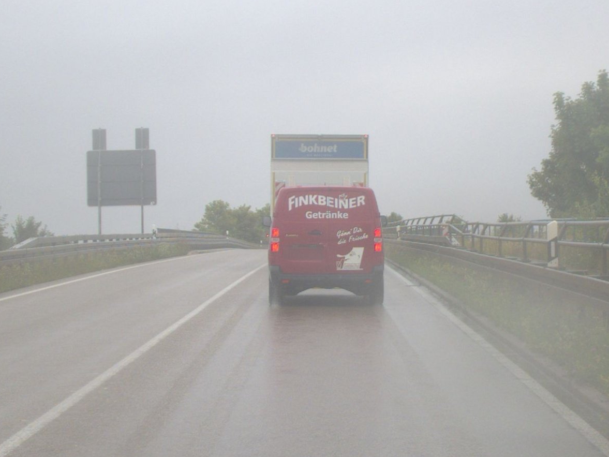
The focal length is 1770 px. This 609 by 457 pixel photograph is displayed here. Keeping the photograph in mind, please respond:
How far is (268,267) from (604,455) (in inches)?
658

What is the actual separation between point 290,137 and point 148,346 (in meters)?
26.3

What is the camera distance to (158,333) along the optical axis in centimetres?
2120

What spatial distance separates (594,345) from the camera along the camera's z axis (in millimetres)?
16329

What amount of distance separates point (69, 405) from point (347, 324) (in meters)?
14.2

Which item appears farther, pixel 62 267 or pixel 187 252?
pixel 187 252

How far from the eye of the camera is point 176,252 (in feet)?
211

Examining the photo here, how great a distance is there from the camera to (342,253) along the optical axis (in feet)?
89.5

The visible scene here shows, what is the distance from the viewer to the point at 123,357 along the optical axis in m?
18.3

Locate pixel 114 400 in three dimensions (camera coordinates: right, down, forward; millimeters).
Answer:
(-1492, 1341, 13966)

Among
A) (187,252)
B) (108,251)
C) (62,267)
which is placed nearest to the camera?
(62,267)

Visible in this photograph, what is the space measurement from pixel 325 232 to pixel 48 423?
15194 millimetres

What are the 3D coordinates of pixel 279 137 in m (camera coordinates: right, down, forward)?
(-0.65, -2.31, 45.40)

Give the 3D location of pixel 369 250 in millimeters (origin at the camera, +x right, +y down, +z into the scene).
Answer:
(1006, 337, 27329)

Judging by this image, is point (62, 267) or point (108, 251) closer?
point (62, 267)

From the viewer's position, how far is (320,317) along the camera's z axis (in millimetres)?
24771

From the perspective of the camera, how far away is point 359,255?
2730 cm

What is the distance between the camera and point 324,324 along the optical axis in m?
27.4

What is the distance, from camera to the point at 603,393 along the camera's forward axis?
1366cm

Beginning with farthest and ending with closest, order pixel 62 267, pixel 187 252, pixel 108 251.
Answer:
pixel 187 252 > pixel 108 251 > pixel 62 267

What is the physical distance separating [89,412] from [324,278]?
564 inches

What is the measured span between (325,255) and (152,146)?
50335 millimetres
